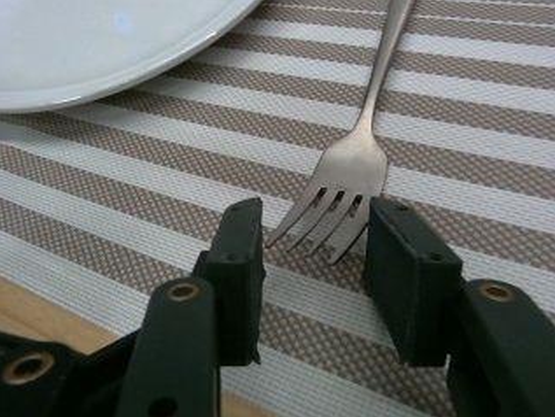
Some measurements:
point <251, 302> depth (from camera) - 2.9 inches
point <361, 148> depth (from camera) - 5.1 inches
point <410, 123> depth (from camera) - 5.3 inches
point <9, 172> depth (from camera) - 6.4 inches
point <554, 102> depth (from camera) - 5.0 inches
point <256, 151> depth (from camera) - 5.6 inches
